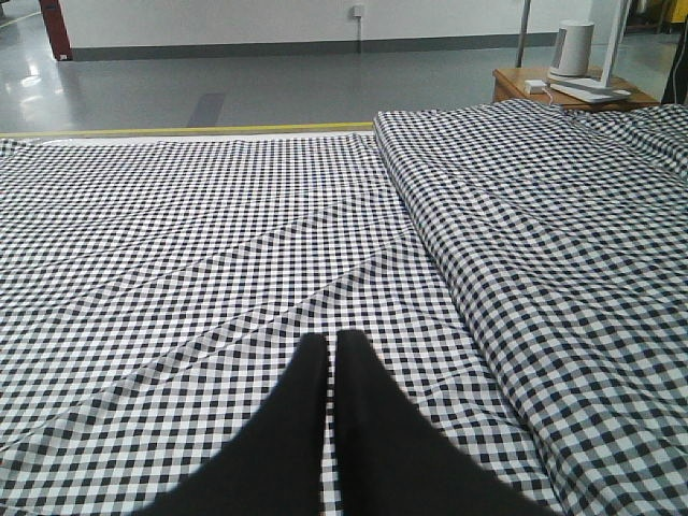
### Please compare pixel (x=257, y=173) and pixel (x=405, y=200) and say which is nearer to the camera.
Of the two, pixel (x=257, y=173) and pixel (x=405, y=200), the one nearest the camera is pixel (x=405, y=200).

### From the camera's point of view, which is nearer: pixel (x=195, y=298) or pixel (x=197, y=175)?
Depth-wise, of pixel (x=195, y=298) and pixel (x=197, y=175), the nearer is pixel (x=195, y=298).

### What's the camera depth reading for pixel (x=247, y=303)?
The depth of pixel (x=247, y=303) is 840 mm.

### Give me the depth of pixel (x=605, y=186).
Pixel (x=605, y=186) is at a depth of 965 mm.

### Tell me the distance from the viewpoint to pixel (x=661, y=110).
Pixel (x=661, y=110) is at a depth of 1411 mm.

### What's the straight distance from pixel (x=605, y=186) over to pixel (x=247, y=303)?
Pixel (x=247, y=303) lies at a distance from pixel (x=605, y=186) of about 670 mm.

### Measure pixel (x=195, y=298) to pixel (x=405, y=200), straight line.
From pixel (x=195, y=298) to pixel (x=405, y=200) it is 464 mm.

